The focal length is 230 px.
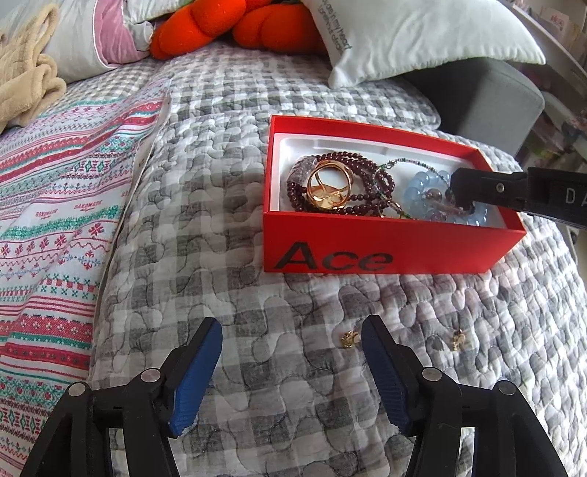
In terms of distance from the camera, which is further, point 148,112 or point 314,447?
point 148,112

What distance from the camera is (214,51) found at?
1.623 feet

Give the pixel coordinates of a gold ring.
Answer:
(330, 187)

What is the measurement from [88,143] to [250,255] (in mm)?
349

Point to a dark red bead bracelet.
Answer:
[367, 176]

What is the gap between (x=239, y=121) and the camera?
274 millimetres

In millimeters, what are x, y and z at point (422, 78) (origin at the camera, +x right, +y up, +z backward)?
(247, 326, -411)

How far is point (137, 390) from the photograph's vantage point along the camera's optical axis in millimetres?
64

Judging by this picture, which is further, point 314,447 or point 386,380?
point 314,447

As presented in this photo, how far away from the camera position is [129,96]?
371 millimetres

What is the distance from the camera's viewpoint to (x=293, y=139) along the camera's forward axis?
0.606 feet

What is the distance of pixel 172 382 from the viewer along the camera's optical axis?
0.230 ft

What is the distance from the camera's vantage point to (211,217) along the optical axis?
19.3 centimetres

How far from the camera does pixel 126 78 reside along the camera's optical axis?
1.524 ft

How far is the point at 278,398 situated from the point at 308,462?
3.9cm

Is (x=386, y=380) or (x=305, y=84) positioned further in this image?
(x=305, y=84)

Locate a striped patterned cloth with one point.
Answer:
[55,206]

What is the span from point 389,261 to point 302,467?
13.2cm

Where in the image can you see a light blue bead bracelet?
(422, 191)

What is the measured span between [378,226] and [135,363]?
6.25 inches

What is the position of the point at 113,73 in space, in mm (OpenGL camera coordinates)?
(-468, 446, -477)
